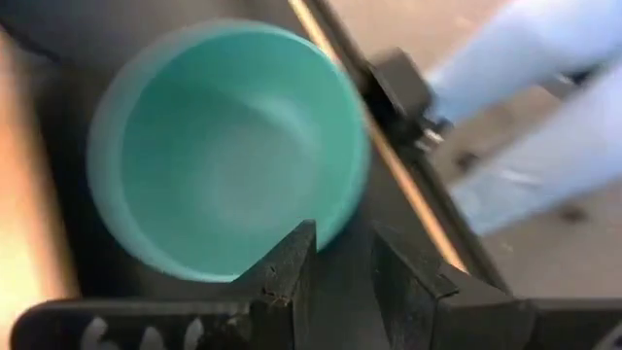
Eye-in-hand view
Input: In a straight line, how far is the teal bowl at pixel (227, 157) from the fingertips? Round it.
Output: Roughly 15 cm.
